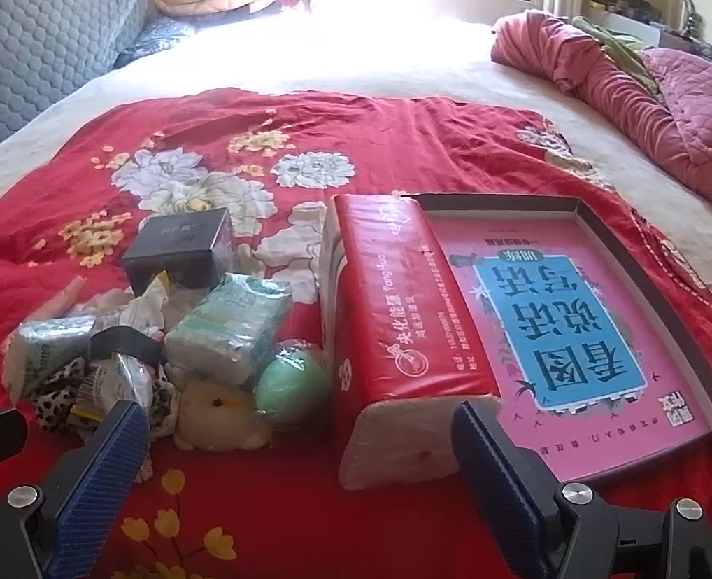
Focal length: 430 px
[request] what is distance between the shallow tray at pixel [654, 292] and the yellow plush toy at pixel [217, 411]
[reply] approx. 38.3cm
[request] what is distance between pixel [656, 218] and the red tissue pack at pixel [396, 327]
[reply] approx. 51.1cm
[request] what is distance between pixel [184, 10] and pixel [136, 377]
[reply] approx. 195.9cm
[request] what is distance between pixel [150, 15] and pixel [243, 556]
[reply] approx. 198.7cm
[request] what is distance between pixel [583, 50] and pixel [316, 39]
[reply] approx. 82.9cm
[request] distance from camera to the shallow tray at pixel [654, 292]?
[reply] approx. 33.7cm
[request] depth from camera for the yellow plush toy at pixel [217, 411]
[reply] approx. 23.4cm
